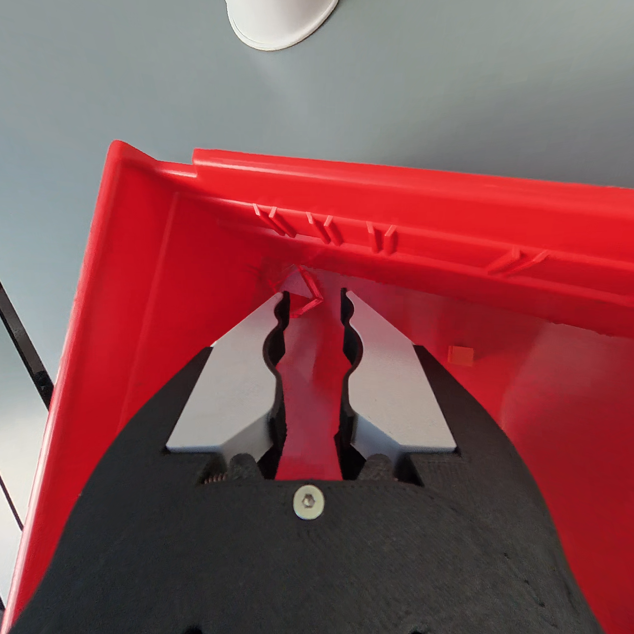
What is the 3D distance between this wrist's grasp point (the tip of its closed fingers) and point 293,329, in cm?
4.1

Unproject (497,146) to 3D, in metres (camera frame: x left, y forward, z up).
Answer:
(-0.104, 0.154, 0.098)

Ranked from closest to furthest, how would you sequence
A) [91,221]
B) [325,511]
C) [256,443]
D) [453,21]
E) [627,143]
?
[325,511] → [256,443] → [627,143] → [453,21] → [91,221]

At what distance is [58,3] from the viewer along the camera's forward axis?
24.9 centimetres

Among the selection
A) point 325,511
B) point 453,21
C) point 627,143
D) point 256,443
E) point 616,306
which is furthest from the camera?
point 453,21

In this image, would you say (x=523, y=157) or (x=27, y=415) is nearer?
(x=523, y=157)

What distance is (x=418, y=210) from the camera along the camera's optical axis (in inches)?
3.08

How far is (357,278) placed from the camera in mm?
171

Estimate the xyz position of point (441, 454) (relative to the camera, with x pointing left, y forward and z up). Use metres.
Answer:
(-0.029, 0.062, -0.032)

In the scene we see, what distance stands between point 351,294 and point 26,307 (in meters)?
0.318

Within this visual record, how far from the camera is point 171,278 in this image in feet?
0.414

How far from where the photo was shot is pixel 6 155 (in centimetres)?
26.5

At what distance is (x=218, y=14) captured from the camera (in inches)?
8.04

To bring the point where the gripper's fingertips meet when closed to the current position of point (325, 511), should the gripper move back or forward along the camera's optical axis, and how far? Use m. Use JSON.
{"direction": "back", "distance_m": 0.104}

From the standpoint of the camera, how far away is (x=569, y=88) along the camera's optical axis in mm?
145

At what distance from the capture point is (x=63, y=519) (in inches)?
4.31

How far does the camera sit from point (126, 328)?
0.371 feet

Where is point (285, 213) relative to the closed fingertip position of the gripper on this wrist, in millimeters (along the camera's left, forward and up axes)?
(12, -49, 26)

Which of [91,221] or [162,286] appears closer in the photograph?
[162,286]

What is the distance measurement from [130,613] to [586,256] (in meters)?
0.127

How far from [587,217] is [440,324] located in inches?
3.97

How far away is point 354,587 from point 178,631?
0.025 m

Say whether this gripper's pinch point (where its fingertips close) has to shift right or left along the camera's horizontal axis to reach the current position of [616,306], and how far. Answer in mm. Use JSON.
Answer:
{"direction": "right", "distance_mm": 115}

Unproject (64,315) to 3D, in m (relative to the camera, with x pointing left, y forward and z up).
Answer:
(0.228, 0.240, 0.001)

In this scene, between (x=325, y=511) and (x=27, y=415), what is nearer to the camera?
(x=325, y=511)

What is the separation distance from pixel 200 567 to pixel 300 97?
0.792 ft

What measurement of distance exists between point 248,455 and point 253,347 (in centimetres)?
4.0
